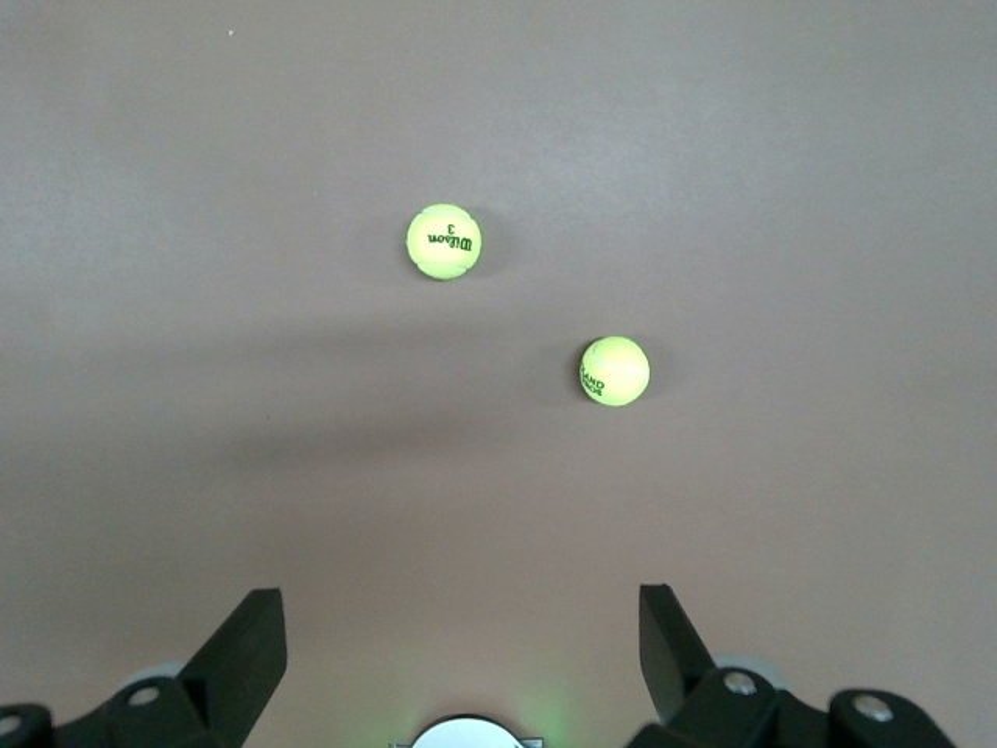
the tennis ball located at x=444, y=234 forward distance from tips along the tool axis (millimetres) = 392
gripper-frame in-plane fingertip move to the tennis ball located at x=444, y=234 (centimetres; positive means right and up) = -3.7, 14.2
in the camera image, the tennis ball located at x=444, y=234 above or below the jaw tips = above
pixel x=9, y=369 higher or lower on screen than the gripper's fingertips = higher
